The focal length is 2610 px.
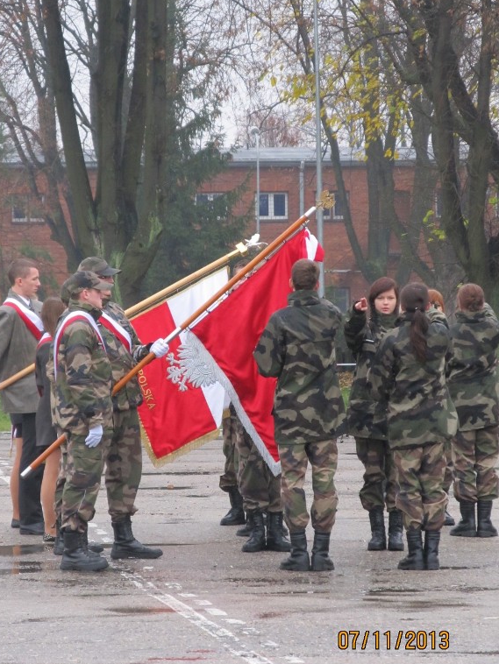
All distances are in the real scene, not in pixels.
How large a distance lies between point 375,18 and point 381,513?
37.0 meters

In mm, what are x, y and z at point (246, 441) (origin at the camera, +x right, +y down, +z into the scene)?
(-19, 801, 19171)

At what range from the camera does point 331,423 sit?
17406mm

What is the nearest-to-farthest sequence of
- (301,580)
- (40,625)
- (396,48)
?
(40,625)
(301,580)
(396,48)

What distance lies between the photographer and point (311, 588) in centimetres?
1589

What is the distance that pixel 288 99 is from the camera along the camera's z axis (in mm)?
57915

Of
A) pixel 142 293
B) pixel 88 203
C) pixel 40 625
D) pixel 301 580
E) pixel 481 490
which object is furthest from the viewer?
pixel 142 293

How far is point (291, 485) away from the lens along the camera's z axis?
17343 mm

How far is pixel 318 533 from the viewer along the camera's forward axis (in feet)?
57.3

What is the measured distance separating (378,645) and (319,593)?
294 cm

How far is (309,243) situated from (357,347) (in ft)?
4.53

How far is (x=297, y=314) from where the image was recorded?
17407 millimetres

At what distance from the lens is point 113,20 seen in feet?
149

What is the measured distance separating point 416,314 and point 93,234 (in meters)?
28.6

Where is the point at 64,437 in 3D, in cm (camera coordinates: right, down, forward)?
(-127, 73, 1800)

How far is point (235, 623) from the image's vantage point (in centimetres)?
1377

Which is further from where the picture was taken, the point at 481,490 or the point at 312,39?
the point at 312,39

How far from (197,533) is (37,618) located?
6822 millimetres

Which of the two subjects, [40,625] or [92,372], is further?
[92,372]

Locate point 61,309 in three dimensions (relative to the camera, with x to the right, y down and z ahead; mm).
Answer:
(-1452, -173, 20233)

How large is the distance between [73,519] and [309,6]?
131 feet

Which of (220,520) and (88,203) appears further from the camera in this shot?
(88,203)

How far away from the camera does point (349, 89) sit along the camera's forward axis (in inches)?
2221
